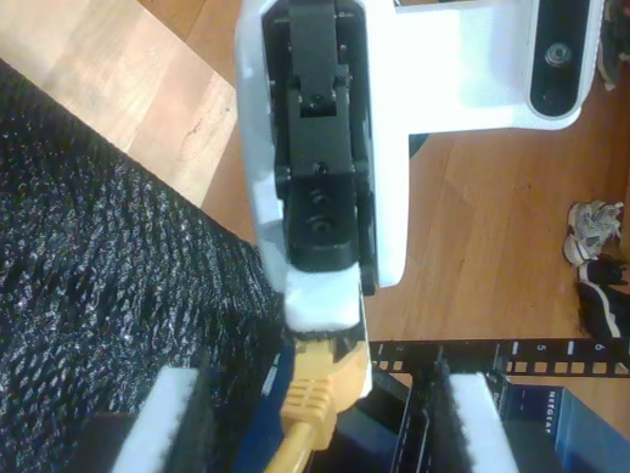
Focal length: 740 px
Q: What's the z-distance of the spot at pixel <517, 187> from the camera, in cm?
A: ~224.5 cm
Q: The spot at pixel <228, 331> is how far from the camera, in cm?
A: ~57.7 cm
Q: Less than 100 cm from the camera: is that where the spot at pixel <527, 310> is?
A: no
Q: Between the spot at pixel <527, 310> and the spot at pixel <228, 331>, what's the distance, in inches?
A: ~70.7 in
